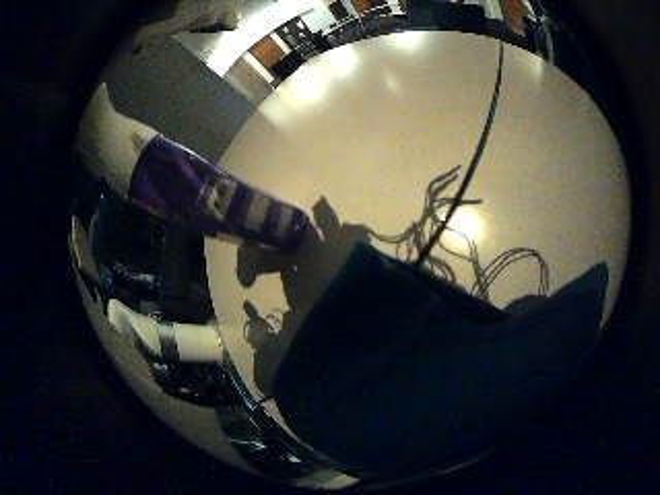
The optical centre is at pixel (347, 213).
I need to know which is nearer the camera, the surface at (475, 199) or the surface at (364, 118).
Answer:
The surface at (475, 199)
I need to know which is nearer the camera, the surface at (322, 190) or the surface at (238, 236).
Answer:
The surface at (238, 236)
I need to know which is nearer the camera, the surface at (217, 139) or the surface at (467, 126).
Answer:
The surface at (467, 126)
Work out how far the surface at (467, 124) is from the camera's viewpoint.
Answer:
10.6 centimetres
